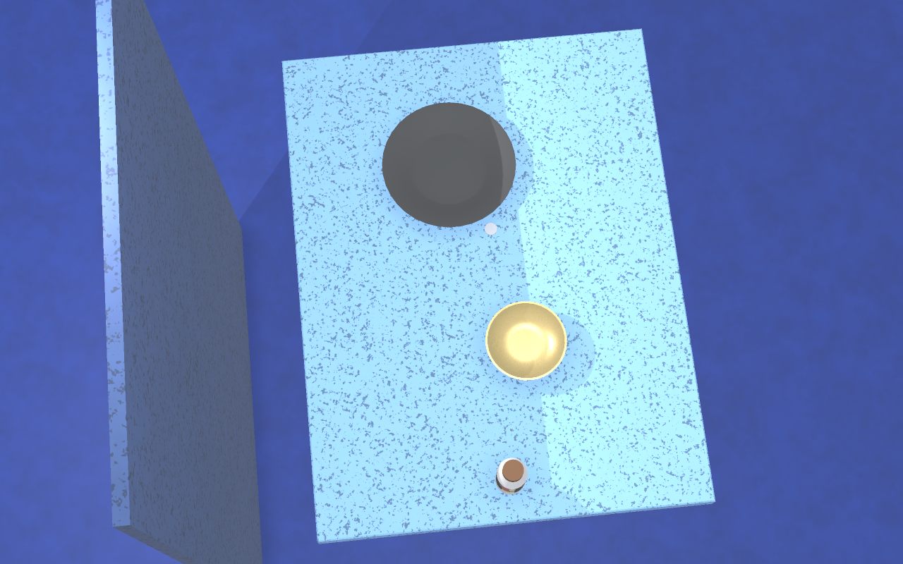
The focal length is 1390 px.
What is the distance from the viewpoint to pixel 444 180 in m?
2.162

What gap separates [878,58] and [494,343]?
59.04 inches

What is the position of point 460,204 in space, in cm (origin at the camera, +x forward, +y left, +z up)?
(214.9, -1.4, 12.0)

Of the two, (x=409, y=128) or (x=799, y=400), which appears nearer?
(x=409, y=128)

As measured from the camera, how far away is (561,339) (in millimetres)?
2072

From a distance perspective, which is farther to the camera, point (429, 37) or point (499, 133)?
point (429, 37)

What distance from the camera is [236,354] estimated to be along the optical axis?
270.0 centimetres

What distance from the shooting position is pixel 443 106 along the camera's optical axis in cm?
217.7

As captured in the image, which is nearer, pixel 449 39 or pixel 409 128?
pixel 409 128

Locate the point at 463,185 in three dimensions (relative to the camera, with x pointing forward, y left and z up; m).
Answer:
(2.159, -0.018, 0.149)

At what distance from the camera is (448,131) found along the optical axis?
2184 mm

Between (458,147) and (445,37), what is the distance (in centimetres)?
101.3

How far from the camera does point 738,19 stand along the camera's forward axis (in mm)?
3150

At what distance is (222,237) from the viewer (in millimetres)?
2657

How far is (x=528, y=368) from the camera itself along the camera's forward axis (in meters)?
2.075

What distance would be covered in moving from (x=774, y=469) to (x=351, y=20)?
4.424ft

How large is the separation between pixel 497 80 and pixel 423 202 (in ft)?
0.787
